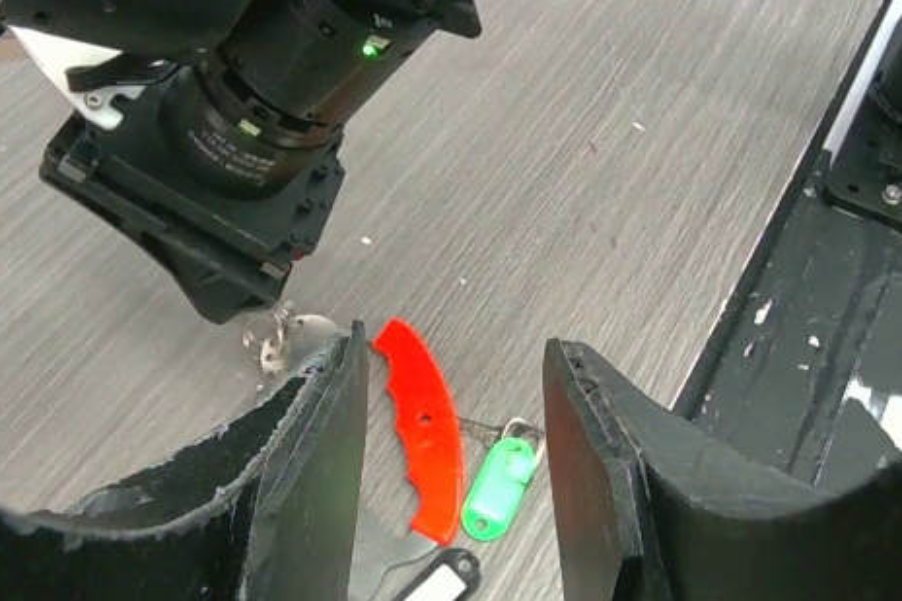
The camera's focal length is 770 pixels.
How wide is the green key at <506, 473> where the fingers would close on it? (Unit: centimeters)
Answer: about 2.2cm
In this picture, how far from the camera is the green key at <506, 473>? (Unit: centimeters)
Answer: about 34.9cm
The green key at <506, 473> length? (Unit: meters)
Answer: about 0.049m
